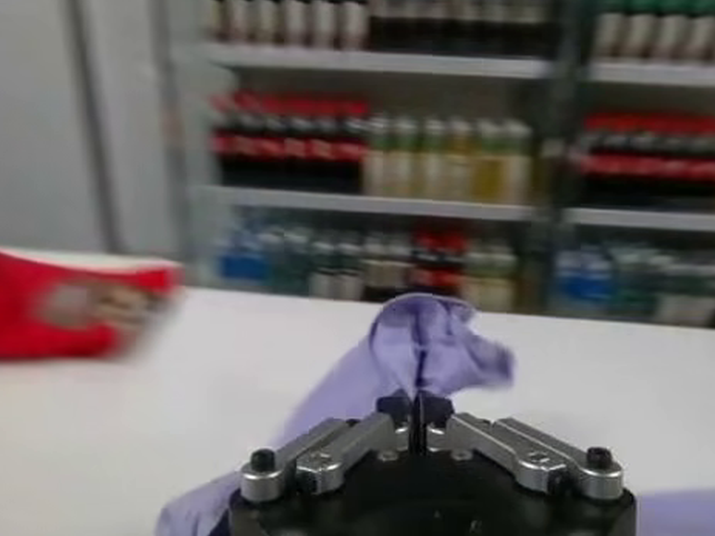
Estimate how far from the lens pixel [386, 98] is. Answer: The depth is 159.1 centimeters.
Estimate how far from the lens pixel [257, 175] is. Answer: The depth is 143.5 centimeters.
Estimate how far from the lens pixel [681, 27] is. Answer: The depth is 118.8 centimeters.
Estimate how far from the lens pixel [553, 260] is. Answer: The depth is 130.4 centimeters.
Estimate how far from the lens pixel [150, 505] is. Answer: The depth is 36.0 centimeters.
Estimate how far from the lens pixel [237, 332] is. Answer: The depth is 57.8 centimeters.
